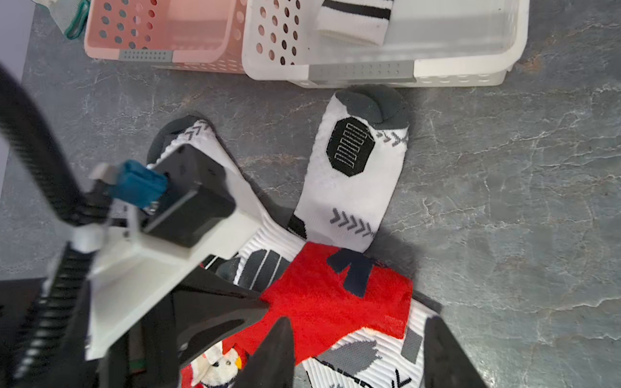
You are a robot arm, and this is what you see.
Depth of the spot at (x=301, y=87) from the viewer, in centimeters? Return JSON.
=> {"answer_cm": 33.5}
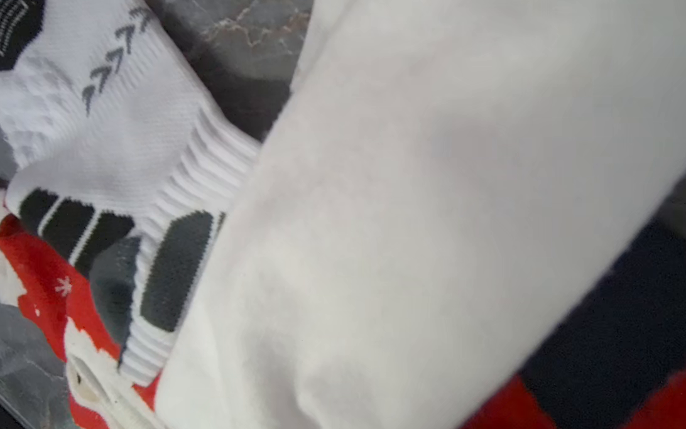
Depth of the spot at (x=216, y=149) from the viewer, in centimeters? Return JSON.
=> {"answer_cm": 13.3}
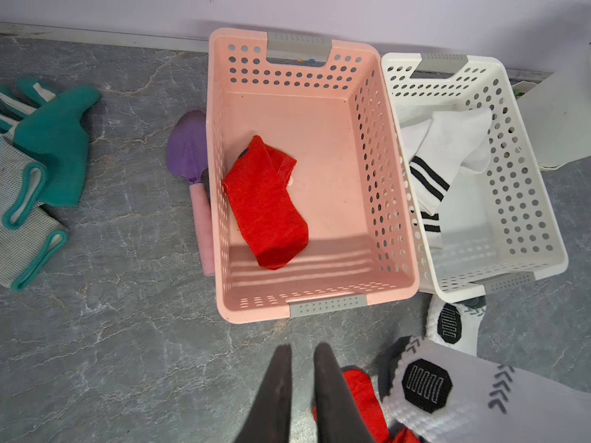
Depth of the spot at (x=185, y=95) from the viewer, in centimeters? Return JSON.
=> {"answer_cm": 34.4}
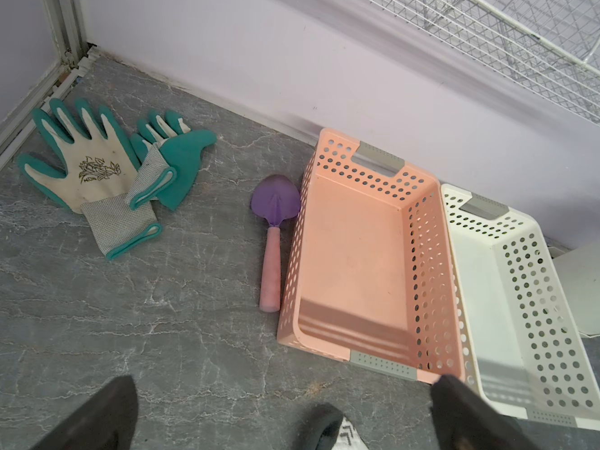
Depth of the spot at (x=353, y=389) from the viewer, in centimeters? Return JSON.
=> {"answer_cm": 38.7}
